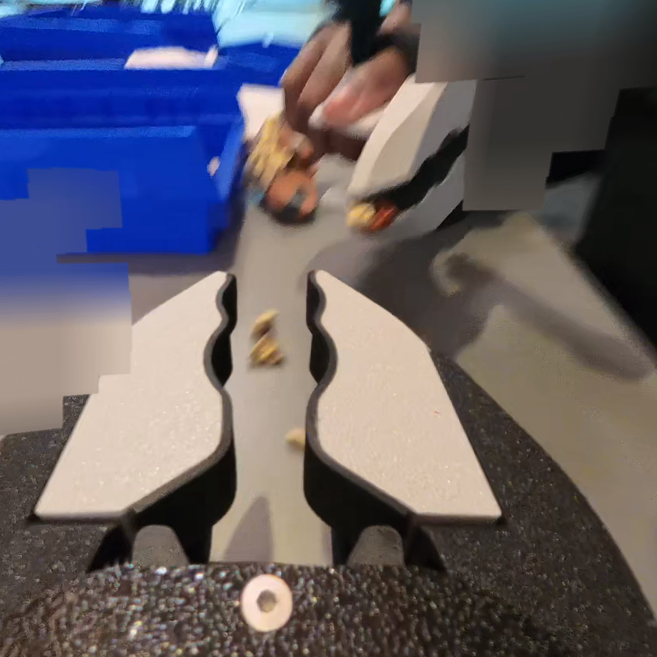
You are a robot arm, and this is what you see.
Between the point at (181, 385) and the point at (230, 150), what's closest to the camera? -> The point at (181, 385).
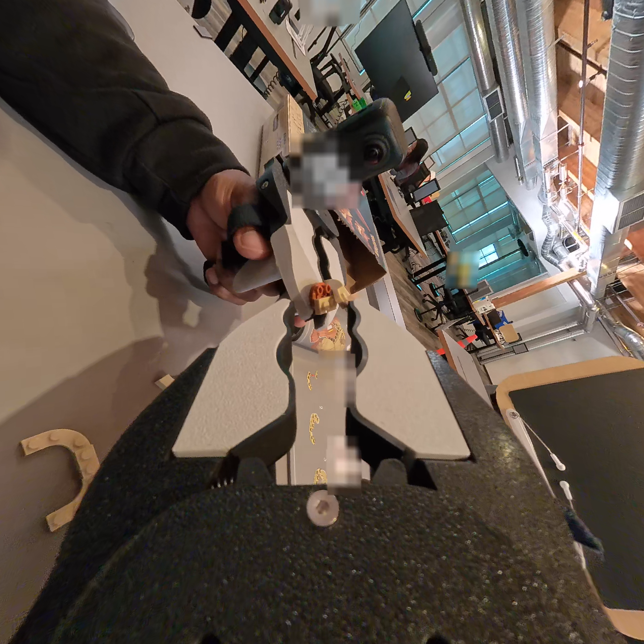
Between the point at (626, 299) and the point at (427, 389), what's closest to the camera? -> The point at (427, 389).
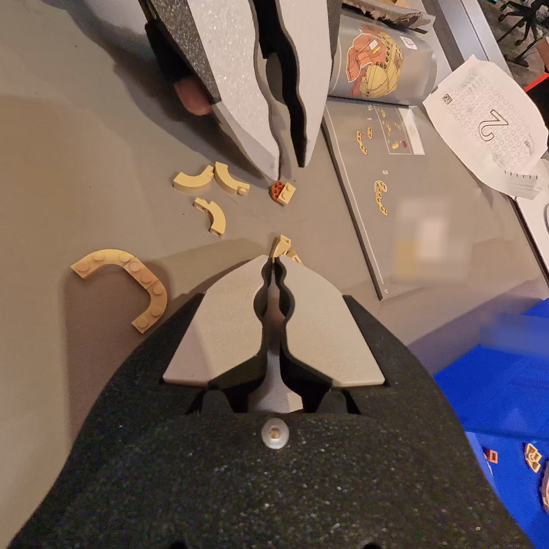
Between the point at (36, 81) and the point at (163, 445), what's closest to the camera? -> The point at (163, 445).
